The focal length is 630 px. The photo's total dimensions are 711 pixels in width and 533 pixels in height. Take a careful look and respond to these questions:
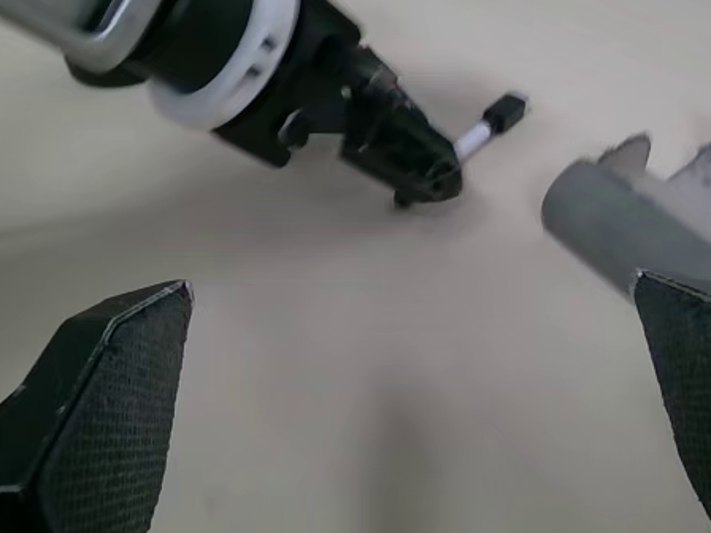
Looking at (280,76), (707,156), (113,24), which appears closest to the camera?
(113,24)

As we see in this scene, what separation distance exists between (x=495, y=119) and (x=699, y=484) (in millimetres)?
241

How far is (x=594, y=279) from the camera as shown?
0.763ft

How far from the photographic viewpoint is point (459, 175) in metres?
0.254

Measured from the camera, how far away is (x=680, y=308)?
8.7 centimetres

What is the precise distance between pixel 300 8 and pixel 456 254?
0.106 meters

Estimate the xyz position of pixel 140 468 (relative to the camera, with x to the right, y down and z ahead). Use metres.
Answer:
(-0.027, 0.025, 0.077)

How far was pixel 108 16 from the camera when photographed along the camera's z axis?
159 mm

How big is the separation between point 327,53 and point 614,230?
0.120 metres

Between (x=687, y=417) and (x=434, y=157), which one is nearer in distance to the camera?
(x=687, y=417)

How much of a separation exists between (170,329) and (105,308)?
1.2 centimetres

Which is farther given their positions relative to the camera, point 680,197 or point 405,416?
point 680,197

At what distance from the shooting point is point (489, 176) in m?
0.279

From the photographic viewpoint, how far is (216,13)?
0.592 ft

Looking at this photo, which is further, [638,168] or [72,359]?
[638,168]

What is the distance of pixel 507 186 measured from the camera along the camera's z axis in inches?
10.78

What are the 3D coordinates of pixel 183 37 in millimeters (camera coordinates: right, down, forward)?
(-50, -67, 179)

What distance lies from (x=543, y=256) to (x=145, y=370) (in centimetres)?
19.1

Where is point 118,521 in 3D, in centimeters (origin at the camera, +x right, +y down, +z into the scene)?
(-2.7, 2.9, 7.0)

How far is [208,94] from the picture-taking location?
196 mm

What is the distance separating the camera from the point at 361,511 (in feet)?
0.543

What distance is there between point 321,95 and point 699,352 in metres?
0.167

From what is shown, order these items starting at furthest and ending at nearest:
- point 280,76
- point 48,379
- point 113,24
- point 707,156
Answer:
point 707,156
point 280,76
point 113,24
point 48,379
